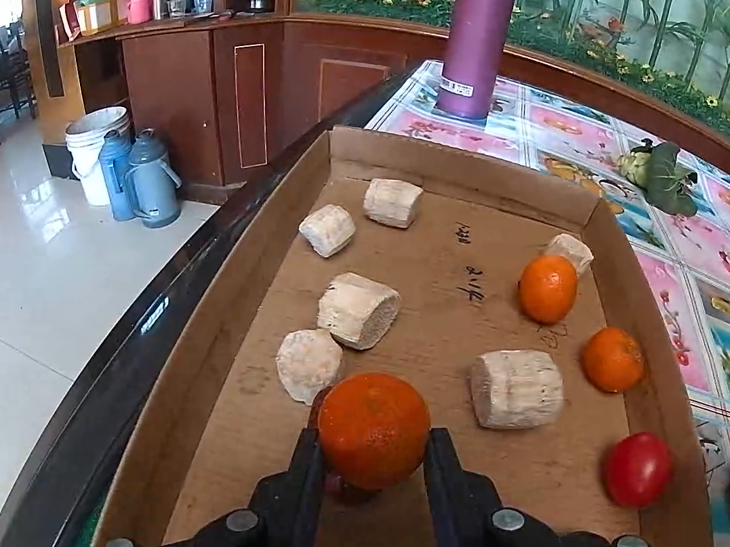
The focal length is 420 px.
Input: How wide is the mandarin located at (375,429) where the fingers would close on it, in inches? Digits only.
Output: 1.3
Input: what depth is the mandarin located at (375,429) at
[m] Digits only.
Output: 0.109
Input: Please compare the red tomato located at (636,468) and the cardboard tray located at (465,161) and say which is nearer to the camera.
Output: red tomato
